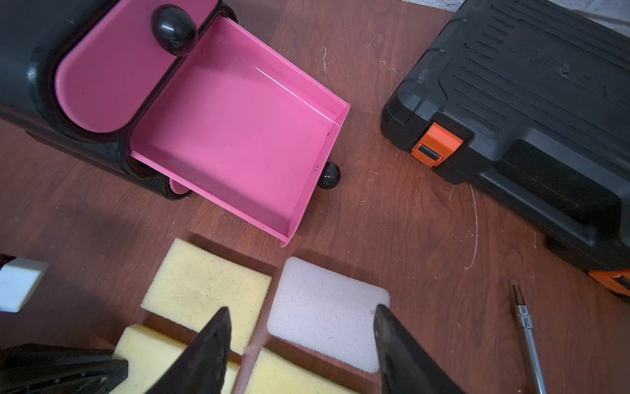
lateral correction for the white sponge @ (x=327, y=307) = right
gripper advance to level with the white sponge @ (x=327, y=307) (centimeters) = 8.8
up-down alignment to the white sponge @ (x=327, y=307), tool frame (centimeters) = down: 10.7
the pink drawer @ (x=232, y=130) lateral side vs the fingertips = left
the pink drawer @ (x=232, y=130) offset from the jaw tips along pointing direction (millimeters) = 181
